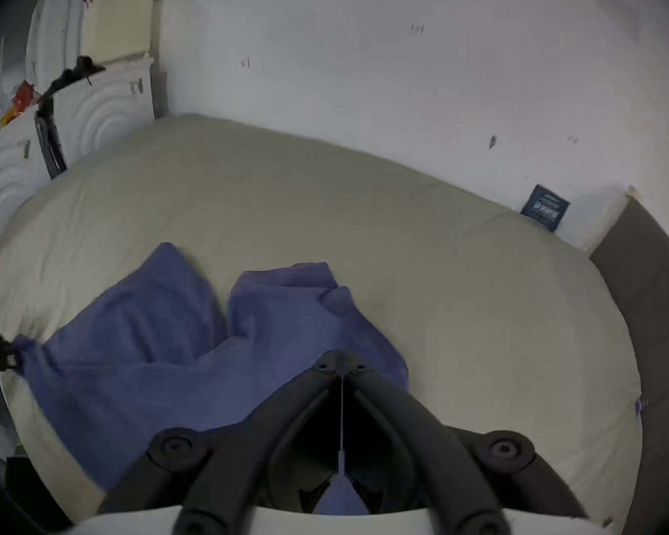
Who's farther from the camera here, point (547,297) or point (483,379)?
=> point (547,297)
Who's farther from the camera here, point (408,91) or point (367,215)?
=> point (408,91)
Who's farther from the camera here, point (531,185) or point (155,182)?
=> point (531,185)
Can you tell how far point (445,216) is from the camera?
=> 527 millimetres
What distance is there between point (445,216) and point (408,91)?
=> 429 millimetres
